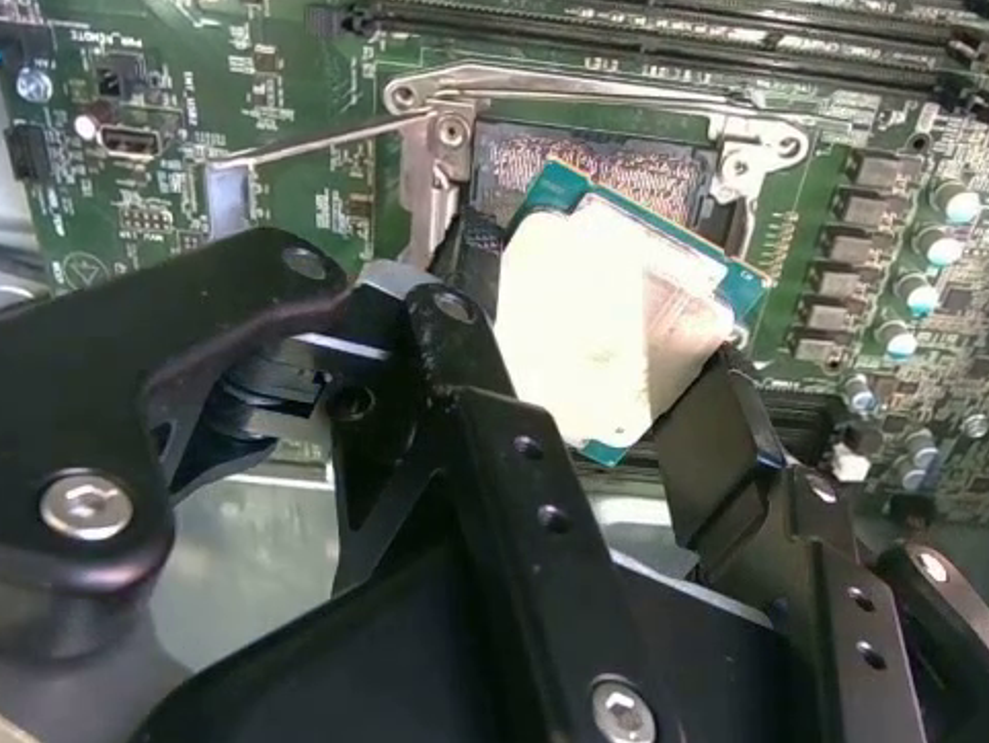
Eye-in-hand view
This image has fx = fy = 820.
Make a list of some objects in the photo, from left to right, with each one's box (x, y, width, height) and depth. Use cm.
- cylindrical capacitor: [72, 101, 45, 41], 18.7 cm
- cylindrical capacitor: [841, 374, 37, 43], 23.4 cm
- cylindrical capacitor: [876, 320, 41, 39], 22.1 cm
- cylindrical capacitor: [895, 273, 45, 45], 21.3 cm
- cylindrical capacitor: [905, 429, 35, 41], 24.8 cm
- cylindrical capacitor: [915, 226, 49, 41], 20.5 cm
- cylindrical capacitor: [932, 179, 51, 45], 19.9 cm

